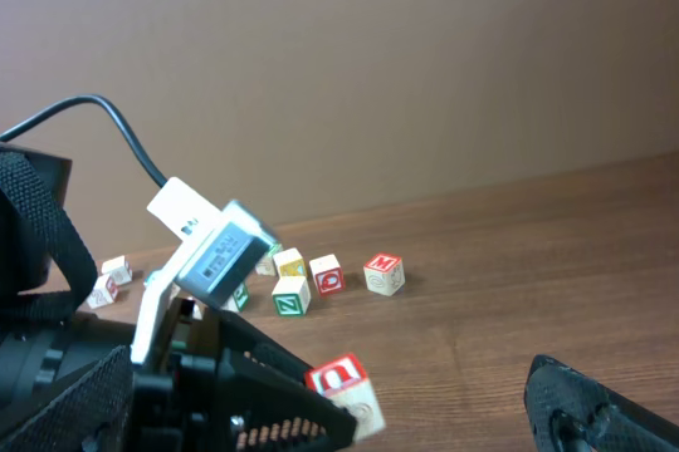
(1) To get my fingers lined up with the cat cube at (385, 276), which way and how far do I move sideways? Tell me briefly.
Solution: 0.056 m to the right, more or less.
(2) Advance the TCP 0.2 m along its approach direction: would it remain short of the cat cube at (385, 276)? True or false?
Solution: true
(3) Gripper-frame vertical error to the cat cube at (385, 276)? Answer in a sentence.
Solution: It's 0.151 m down.
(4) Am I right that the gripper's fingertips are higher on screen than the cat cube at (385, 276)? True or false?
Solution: False.
